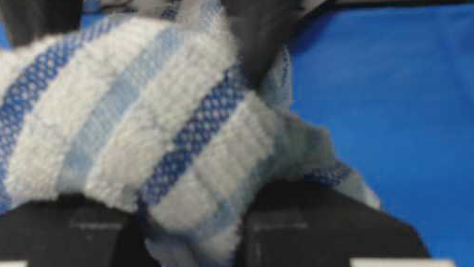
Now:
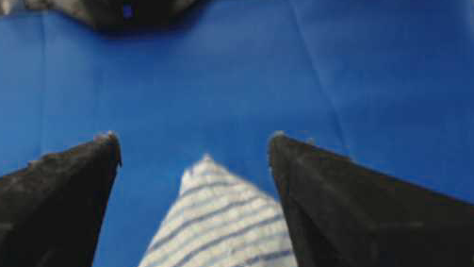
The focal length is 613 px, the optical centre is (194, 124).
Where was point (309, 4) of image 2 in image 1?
[463, 25]
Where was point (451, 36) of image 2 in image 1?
out of view
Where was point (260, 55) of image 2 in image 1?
[400, 91]
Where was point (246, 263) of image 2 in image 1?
out of view
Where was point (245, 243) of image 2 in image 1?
out of view
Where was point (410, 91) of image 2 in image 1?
out of view
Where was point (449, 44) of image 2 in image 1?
out of view
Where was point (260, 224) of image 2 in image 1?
out of view
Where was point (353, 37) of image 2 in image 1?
out of view
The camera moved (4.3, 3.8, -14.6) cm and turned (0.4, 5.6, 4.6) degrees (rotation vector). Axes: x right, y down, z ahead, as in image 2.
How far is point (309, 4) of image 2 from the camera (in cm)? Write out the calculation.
In image 1: (463, 25)
Lens distortion: small
With the camera's turn undone = (463, 25) rotated by (-0.4, -5.6, -4.6) degrees = (386, 15)
Shift in x = 386 − 309 = 77 px
Pixels from centre = 386 − 194 = 192 px
Depth = (focal length × move right − pixels from centre × move ahead) / shift = (613 × 4.3 − 192 × (-14.6)) / 77 = (2635.9 − (-2803.2)) / 77 = 5439.1 / 77 = 70.6 cm
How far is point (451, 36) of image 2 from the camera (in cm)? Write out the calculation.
In image 1: out of view, so can't triangulate
Estimated depth ≈ 64.2 cm
